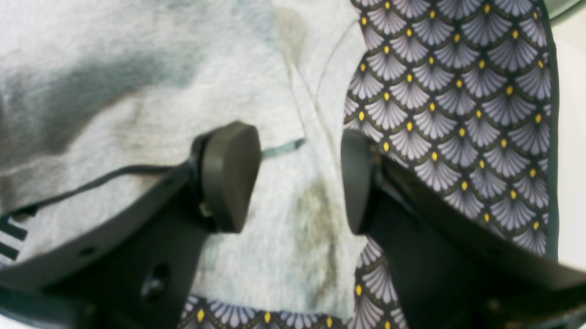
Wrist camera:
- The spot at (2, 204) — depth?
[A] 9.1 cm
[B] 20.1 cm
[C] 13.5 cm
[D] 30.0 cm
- [C] 13.5 cm
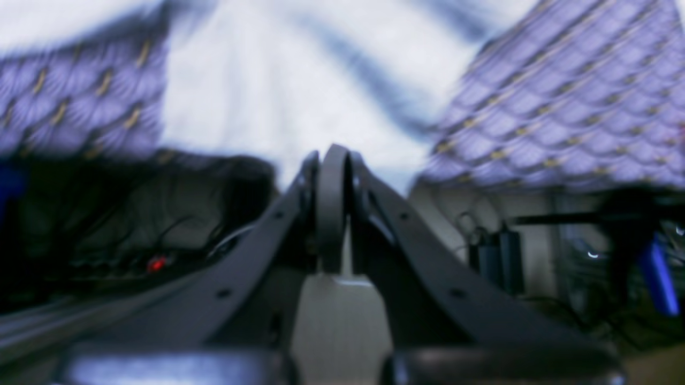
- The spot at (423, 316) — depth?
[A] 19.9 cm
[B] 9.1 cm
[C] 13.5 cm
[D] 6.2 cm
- [D] 6.2 cm
